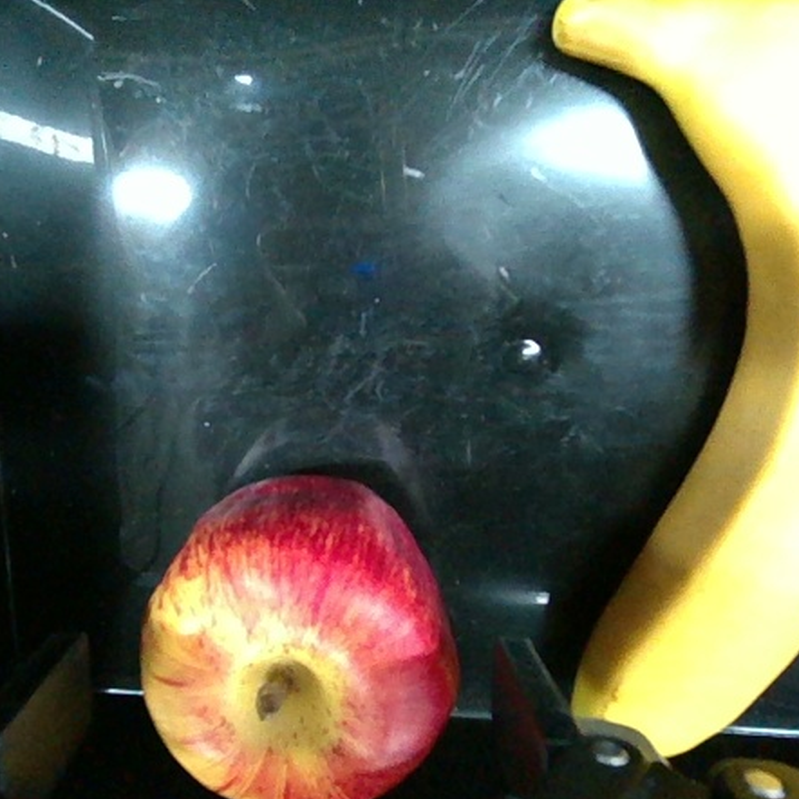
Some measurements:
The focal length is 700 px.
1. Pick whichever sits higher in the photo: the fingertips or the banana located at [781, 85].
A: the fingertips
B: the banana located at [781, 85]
B
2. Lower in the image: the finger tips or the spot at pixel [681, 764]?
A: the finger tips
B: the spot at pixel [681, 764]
B
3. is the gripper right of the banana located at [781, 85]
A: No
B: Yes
A
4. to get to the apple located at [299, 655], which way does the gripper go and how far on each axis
3 millimetres right, 17 millimetres up, 27 millimetres back.
